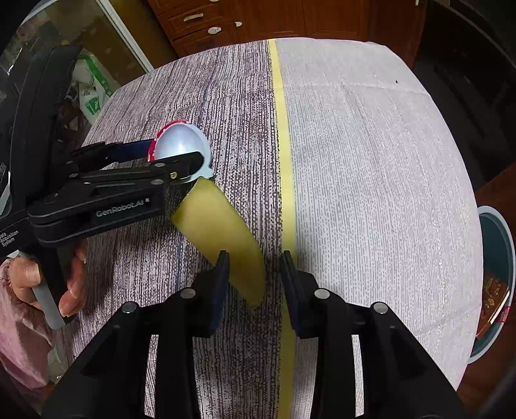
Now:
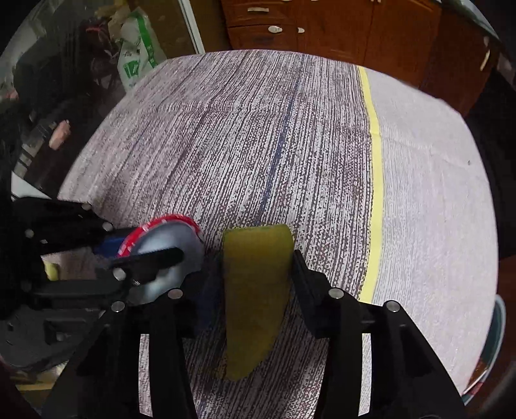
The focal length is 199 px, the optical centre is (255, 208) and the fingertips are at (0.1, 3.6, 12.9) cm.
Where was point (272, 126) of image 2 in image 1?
[191, 114]
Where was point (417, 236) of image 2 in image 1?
[332, 154]
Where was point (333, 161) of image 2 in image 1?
[241, 121]
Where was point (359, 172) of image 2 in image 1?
[263, 121]
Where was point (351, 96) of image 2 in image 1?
[258, 67]
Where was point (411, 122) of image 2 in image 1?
[320, 67]
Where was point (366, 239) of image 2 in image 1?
[276, 169]
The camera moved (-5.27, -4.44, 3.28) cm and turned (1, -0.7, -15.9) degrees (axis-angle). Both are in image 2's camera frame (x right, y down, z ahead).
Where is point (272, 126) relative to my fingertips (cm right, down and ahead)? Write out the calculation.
In image 1: (191, 114)
Lens distortion: too large to triangulate
Estimated depth ~ 16.9 cm
Right of the camera ~ 1.5 cm
Down from the camera ~ -7.4 cm
From the fingertips = (right, down, depth) - fingertips = (1.5, -7.4, 16.9) - (0.1, 3.6, 12.9) = (1.4, -11.0, 4.0) cm
Between the fingers? no
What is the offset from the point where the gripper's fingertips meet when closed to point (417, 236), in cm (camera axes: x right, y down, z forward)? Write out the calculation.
In image 1: (332, 154)
Lens distortion: too large to triangulate
Estimated depth ~ 11.7 cm
Right of the camera ~ 12.8 cm
Down from the camera ~ 2.2 cm
From the fingertips = (right, down, depth) - fingertips = (12.8, 2.2, 11.7) - (0.1, 3.6, 12.9) = (12.7, -1.4, -1.2) cm
Between the fingers? no
